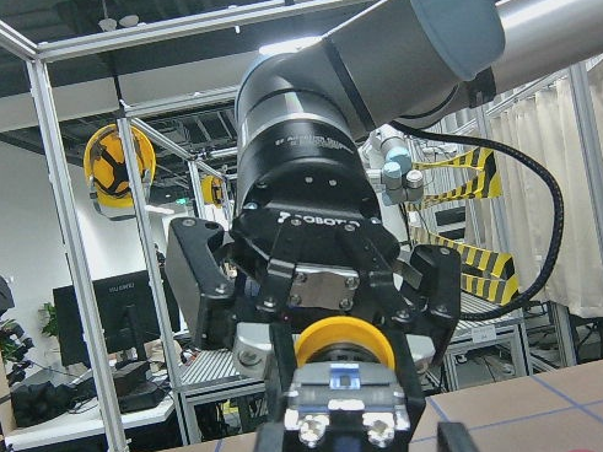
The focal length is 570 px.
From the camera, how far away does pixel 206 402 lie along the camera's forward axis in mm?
1895

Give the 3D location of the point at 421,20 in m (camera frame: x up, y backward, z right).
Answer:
(0.132, -0.369, 0.077)

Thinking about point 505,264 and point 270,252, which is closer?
point 270,252

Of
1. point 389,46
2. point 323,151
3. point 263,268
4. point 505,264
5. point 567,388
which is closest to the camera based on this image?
point 263,268

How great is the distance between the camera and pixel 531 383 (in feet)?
4.021

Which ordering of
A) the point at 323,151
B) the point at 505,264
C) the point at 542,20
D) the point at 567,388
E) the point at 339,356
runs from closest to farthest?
the point at 339,356 < the point at 323,151 < the point at 542,20 < the point at 567,388 < the point at 505,264

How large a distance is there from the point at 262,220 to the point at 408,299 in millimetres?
77

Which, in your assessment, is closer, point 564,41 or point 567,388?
point 564,41

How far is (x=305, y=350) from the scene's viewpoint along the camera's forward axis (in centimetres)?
19.6

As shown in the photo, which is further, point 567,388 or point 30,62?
point 30,62

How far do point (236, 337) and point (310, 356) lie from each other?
2.9 cm

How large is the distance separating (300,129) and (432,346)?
0.485 feet

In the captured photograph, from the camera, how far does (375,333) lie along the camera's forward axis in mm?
195

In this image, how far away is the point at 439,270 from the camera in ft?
0.830

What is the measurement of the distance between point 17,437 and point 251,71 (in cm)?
191.2

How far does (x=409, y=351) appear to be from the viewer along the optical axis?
19.9cm

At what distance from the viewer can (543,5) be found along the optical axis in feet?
1.521

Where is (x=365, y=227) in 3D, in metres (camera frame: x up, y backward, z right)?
(-0.001, -0.272, 0.031)

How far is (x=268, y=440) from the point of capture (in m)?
0.144

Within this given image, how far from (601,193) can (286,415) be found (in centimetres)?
133.6

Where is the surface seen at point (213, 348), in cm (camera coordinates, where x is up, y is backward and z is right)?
(-4.7, -21.9, -3.4)

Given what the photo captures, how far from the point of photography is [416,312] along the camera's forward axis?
0.225 meters

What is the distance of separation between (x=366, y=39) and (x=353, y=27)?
0.018 m
